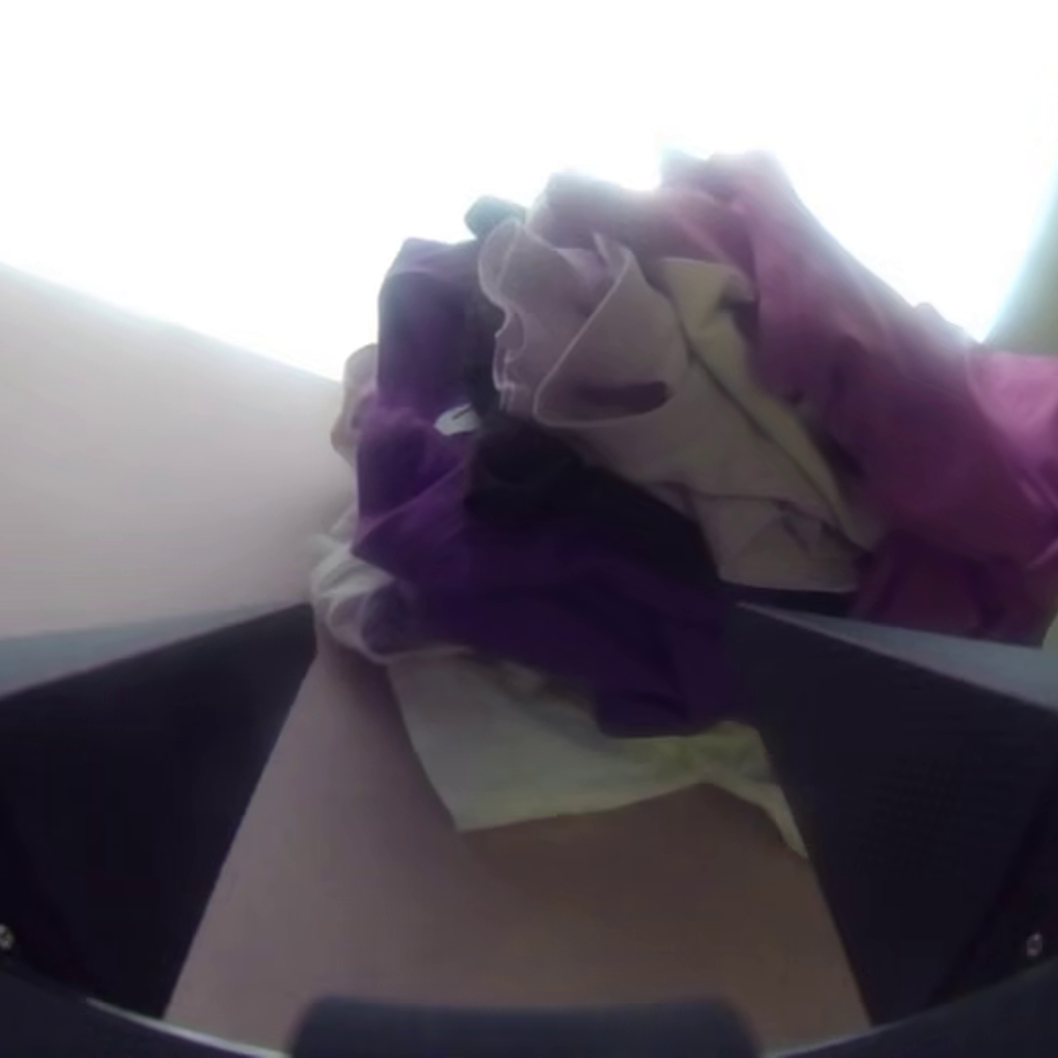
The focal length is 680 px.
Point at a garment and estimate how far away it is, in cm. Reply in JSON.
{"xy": [606, 381], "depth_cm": 21.8}
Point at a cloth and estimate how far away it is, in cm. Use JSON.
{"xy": [992, 453], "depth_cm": 20.6}
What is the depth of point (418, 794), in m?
0.220
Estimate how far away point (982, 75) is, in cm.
55.9
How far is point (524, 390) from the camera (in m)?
0.230
